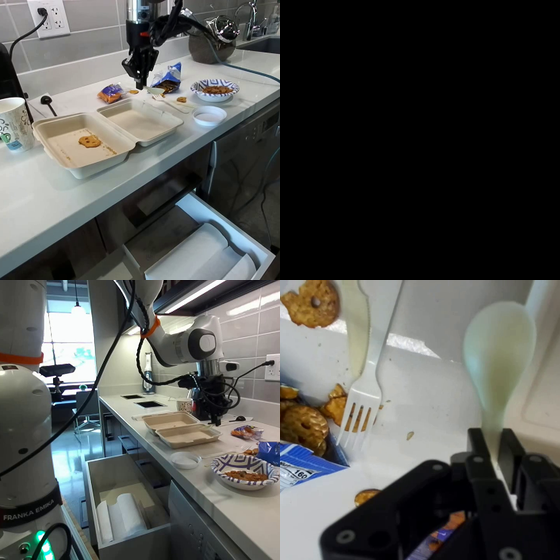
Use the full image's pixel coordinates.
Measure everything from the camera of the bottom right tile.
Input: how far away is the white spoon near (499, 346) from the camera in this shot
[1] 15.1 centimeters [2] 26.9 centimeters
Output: 1
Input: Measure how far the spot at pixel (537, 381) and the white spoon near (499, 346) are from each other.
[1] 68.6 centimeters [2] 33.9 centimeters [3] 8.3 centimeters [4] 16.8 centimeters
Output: 3
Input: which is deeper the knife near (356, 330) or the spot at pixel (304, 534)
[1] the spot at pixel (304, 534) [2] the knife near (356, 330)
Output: 1
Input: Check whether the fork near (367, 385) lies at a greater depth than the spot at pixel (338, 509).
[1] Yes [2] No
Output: 2
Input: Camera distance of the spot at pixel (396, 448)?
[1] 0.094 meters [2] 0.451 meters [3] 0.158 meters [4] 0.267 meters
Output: 4
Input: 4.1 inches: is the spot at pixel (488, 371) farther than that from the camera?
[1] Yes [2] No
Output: 1
